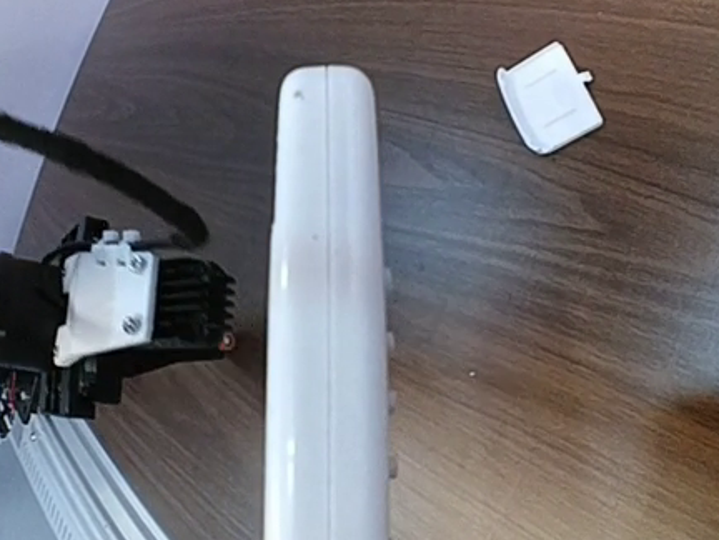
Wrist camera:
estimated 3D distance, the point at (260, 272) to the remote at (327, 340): 10.6 inches.
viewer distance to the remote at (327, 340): 2.9 inches.
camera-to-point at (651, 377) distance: 7.5 inches.
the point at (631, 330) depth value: 7.9 inches.
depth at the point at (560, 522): 7.8 inches.
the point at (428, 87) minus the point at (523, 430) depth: 2.7 inches.
